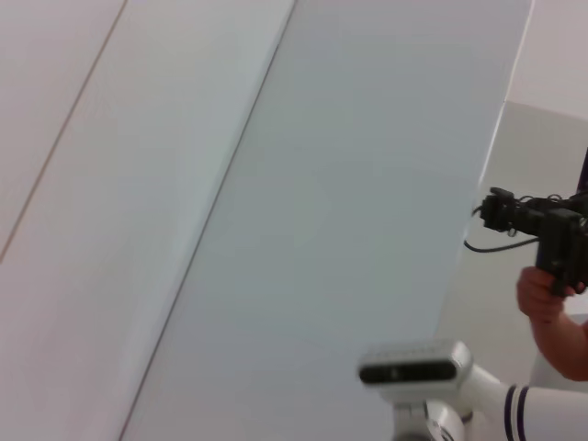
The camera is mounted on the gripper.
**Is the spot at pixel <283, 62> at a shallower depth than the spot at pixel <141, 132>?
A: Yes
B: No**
B

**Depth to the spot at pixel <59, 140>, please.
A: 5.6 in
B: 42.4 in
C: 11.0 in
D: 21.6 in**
D

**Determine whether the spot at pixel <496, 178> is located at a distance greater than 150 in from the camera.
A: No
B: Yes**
A

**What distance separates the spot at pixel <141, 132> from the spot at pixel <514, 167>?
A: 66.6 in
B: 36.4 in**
A

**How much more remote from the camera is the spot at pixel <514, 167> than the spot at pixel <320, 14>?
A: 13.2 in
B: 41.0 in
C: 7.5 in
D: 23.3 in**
B

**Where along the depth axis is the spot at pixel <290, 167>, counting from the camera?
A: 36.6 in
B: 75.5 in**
A

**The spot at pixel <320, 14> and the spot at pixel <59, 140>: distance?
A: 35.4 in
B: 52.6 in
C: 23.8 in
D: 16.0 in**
C

